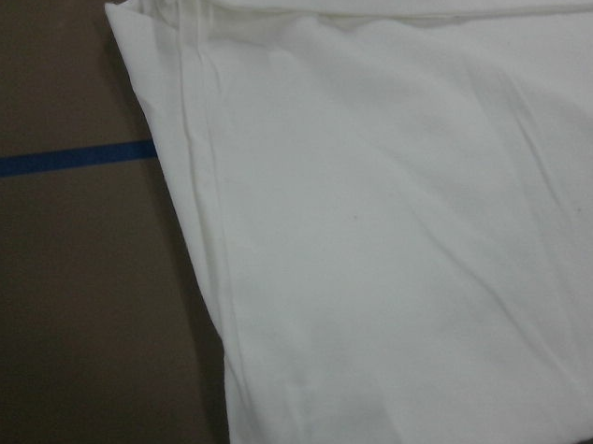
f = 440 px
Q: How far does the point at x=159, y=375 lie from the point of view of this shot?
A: Around 17.8 centimeters.
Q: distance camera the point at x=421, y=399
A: Around 18.6 centimeters.
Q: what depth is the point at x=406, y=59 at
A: Around 24.0 centimeters.
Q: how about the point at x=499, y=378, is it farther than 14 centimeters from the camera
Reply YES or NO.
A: YES.
